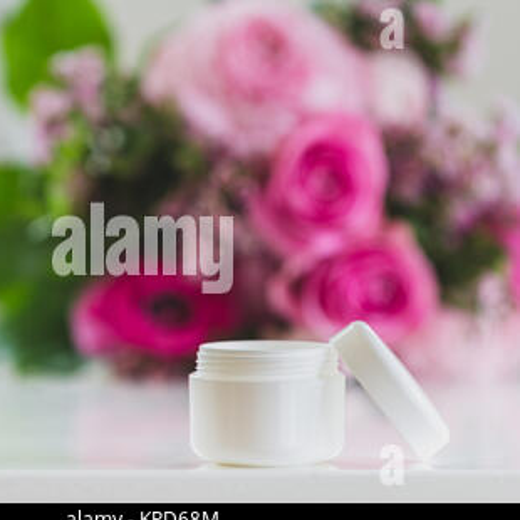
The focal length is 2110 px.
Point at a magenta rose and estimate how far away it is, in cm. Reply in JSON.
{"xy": [150, 317], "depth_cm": 89.8}
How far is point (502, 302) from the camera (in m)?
0.904
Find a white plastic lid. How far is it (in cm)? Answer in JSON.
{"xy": [391, 388], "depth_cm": 66.7}
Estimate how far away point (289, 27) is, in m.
0.906
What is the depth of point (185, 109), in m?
0.909
